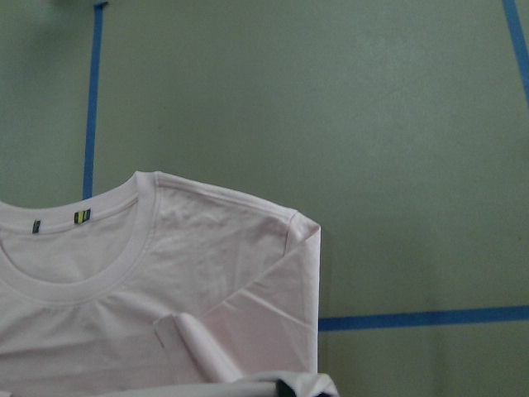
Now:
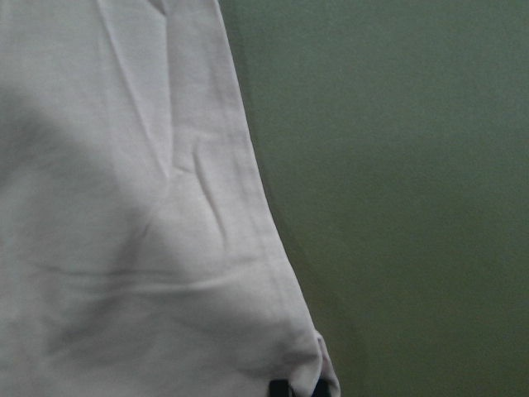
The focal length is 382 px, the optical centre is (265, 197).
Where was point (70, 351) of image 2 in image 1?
out of view
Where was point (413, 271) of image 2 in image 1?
out of view
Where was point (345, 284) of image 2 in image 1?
out of view
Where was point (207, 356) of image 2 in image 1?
out of view
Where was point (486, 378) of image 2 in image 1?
out of view
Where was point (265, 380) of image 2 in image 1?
out of view
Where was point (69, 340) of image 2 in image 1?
out of view
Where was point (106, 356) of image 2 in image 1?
out of view
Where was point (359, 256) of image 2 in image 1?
out of view
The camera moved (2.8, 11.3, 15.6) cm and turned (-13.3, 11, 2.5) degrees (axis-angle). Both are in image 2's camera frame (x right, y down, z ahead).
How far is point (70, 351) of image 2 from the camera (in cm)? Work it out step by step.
In image 1: out of view, so can't triangulate
Depth by eye ≈ 15.5 cm
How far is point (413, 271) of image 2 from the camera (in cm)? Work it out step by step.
In image 1: out of view, so can't triangulate
Depth by eye ≈ 15.6 cm
